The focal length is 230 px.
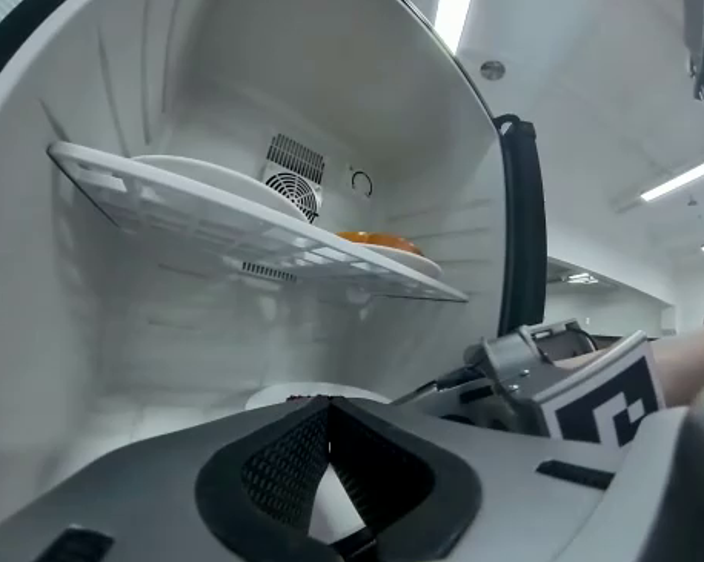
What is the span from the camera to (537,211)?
24.7 centimetres

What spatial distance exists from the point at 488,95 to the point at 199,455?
0.461 m

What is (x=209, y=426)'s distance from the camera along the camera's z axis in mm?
67

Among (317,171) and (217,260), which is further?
(317,171)

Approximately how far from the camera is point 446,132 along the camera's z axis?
11.60 inches

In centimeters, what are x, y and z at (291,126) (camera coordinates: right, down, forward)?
(-8.2, -22.2, 29.0)

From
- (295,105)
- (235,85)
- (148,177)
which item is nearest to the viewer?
(148,177)

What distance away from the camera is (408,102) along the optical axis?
10.15 inches

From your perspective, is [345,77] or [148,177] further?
[345,77]

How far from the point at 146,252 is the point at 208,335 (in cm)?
11.0

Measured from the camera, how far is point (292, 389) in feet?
0.931

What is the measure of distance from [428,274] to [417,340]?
135 mm

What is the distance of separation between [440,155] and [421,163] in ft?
0.114

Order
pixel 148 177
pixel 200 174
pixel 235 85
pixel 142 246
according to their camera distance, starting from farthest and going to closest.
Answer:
pixel 235 85
pixel 142 246
pixel 200 174
pixel 148 177

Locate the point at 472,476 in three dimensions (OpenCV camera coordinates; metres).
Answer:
(0.033, 0.051, 0.048)

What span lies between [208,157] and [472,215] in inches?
13.16

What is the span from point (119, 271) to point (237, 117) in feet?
0.748

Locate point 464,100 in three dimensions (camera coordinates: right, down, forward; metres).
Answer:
(0.146, -0.224, 0.238)

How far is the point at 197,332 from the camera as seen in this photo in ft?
0.713

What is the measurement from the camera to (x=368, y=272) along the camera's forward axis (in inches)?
7.85

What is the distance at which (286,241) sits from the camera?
14.0 centimetres

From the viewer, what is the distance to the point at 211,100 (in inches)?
8.34

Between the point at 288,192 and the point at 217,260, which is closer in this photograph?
the point at 217,260
